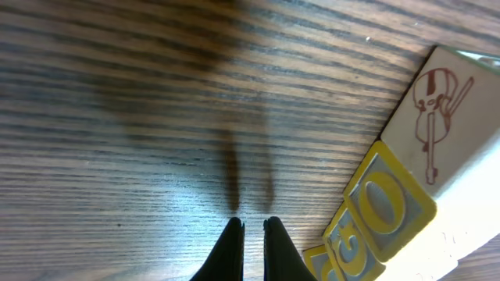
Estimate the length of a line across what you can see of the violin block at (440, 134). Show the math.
Real size ≈ 5.9 cm
Edges: (440, 46), (440, 254)
Apparent size = 254 − 46 = 208 px
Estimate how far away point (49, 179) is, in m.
0.074
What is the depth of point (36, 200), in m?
0.079
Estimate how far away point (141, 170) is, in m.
0.077
